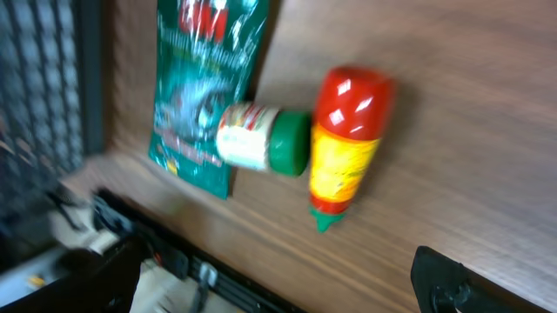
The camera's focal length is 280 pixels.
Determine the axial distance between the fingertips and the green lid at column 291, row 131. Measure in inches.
The forward offset of the green lid at column 291, row 131 from the gripper's fingertips along the gripper's axis is 6.6in.

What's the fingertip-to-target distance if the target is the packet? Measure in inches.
The packet is located 10.5in from the end effector's fingertips.

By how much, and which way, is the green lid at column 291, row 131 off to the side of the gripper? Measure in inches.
With respect to the gripper tips, the lateral displacement of the green lid at column 291, row 131 is 0.5in right.

